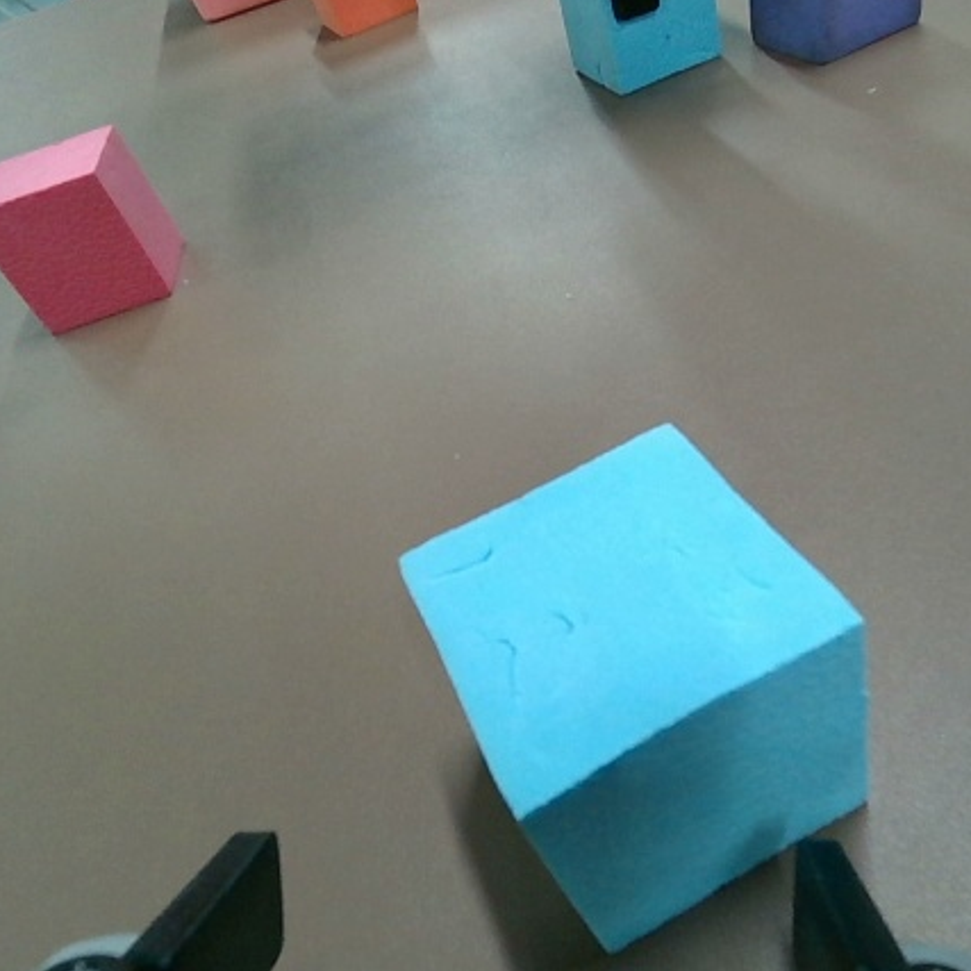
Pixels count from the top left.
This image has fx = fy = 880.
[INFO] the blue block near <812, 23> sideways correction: right: 11.4 centimeters
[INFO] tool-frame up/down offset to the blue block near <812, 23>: up: 27.4 centimeters
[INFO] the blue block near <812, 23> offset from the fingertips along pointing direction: 28.7 centimeters
